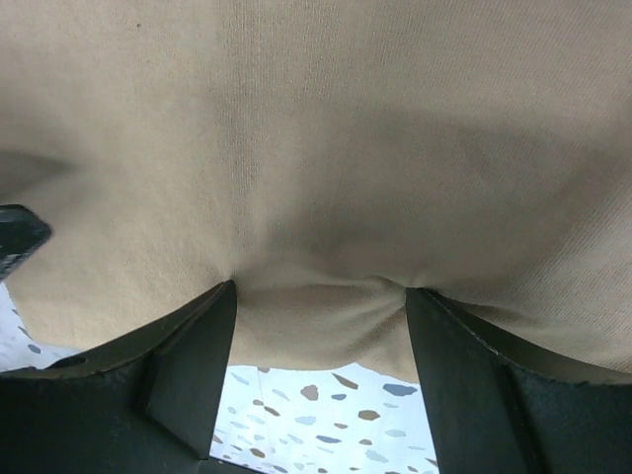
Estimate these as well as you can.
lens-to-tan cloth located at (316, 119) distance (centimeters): 10.6
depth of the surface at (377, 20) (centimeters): 8.7
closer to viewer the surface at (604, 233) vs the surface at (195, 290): surface at (604, 233)
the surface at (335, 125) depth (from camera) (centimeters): 10.6
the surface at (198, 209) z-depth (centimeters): 13.5
